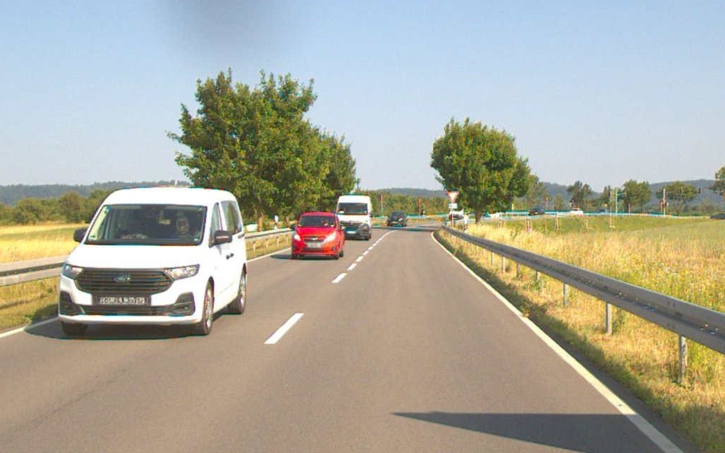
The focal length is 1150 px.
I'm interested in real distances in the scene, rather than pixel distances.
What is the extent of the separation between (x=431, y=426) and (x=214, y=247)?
299 inches

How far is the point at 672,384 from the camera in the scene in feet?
33.1

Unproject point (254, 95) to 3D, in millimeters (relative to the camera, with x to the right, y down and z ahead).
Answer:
(-6785, -7872, 72960)

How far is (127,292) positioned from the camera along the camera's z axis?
582 inches

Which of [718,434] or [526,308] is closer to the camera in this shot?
[718,434]

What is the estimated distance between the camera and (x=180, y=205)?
53.8 feet

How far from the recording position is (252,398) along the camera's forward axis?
9600 millimetres

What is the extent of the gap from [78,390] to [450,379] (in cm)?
334

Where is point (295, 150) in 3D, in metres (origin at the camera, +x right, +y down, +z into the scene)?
(-4.01, -4.34, 68.94)

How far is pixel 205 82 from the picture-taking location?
68.4 m

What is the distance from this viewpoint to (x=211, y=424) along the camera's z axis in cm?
842

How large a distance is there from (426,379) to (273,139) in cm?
5722

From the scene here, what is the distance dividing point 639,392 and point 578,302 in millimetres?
10350

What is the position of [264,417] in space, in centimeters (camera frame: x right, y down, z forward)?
(-73, 137, 869)

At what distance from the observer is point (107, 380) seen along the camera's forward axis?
10661 millimetres

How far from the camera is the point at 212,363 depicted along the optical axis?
11.9 meters

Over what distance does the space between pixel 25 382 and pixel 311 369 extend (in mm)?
2672

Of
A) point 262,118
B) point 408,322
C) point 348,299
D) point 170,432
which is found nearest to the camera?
point 170,432

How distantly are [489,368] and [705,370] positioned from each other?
2155 millimetres

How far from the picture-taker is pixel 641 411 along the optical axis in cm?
903

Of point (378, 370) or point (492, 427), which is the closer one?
point (492, 427)

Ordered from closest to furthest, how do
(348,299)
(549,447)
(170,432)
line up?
(549,447)
(170,432)
(348,299)

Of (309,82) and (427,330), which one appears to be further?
(309,82)
